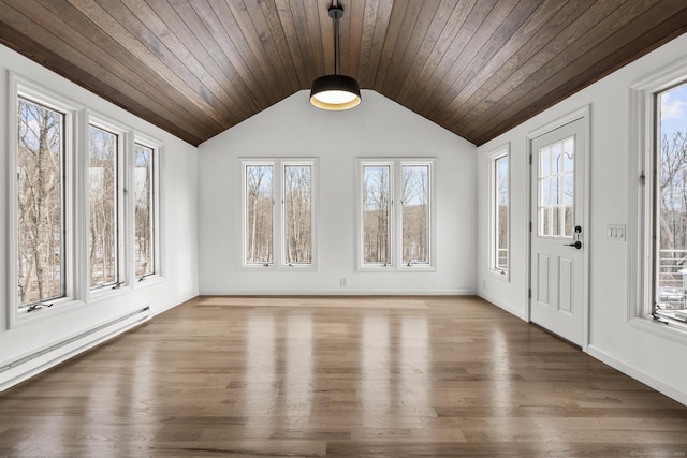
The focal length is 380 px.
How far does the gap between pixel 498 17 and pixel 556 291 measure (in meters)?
2.65

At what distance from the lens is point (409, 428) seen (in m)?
2.09

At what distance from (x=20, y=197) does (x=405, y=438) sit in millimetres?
3165

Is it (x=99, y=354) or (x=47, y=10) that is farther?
(x=99, y=354)

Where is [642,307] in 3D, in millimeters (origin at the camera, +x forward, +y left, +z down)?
(2768, -2198, 576)

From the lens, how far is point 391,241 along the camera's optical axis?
5.89 m

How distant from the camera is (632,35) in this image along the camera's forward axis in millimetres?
2500

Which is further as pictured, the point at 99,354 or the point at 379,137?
the point at 379,137

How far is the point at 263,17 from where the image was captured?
3479mm

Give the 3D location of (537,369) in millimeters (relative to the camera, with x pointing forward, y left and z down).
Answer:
(2945, -1516, 1100)

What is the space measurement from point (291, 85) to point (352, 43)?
142 cm

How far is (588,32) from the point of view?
2629 millimetres

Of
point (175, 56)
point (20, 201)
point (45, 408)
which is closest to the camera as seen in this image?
point (45, 408)

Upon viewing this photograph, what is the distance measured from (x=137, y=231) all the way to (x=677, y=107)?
517 cm

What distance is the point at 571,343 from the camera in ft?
11.7

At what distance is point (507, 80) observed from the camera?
12.1ft

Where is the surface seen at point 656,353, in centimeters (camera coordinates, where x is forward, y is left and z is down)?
(257, -214, 85)

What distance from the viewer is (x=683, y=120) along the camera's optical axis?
8.13 ft

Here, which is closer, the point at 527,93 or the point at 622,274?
the point at 622,274

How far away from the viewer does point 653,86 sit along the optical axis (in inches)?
103

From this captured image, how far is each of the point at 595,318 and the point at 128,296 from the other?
4.61m

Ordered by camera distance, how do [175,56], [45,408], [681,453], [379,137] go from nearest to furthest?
[681,453], [45,408], [175,56], [379,137]

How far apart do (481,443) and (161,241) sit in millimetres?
4340
